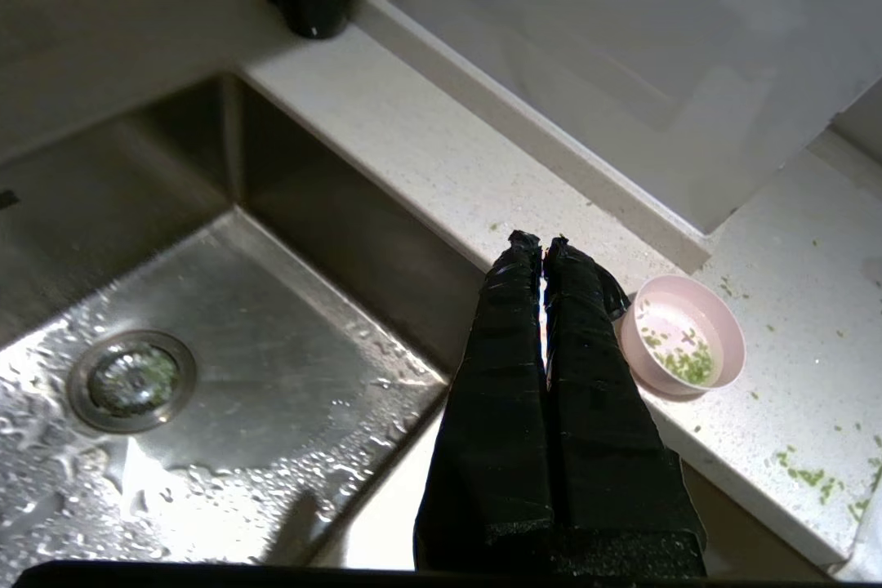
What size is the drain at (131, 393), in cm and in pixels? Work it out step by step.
Actual size ≈ 11.4 cm
Endpoints: (131, 331), (131, 432)
Apparent size = 432 - 331 = 101 px
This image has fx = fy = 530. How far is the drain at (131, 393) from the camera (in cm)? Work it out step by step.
Distance = focal length × actual size / apparent size = 530 × 11.4 / 101 = 59.8 cm
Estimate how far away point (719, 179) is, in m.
0.536
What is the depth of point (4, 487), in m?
0.494
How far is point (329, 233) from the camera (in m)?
0.652
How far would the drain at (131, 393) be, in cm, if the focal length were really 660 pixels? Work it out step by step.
Distance = focal length × actual size / apparent size = 660 × 11.4 / 101 = 74.5 cm
